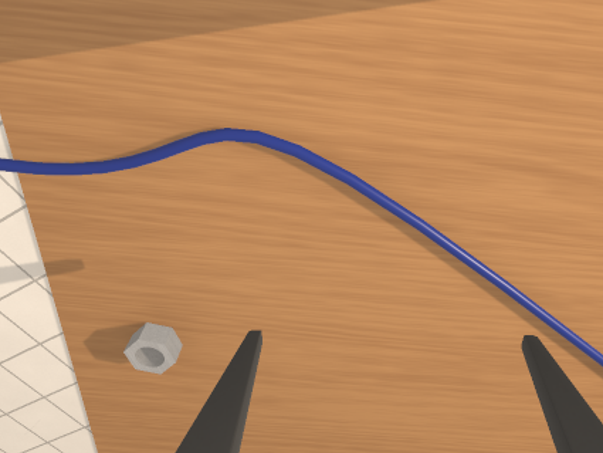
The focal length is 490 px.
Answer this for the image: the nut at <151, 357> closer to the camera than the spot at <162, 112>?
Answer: No.
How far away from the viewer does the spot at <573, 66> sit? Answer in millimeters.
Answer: 144 millimeters from the camera.
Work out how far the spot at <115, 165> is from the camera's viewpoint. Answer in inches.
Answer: The camera is 6.9 inches from the spot at <115, 165>.
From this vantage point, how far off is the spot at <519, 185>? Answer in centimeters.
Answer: Maybe 16.9 centimeters.
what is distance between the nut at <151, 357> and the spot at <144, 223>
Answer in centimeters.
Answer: Estimated: 6.9 centimeters.
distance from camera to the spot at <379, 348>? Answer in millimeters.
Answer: 221 millimeters, roughly.
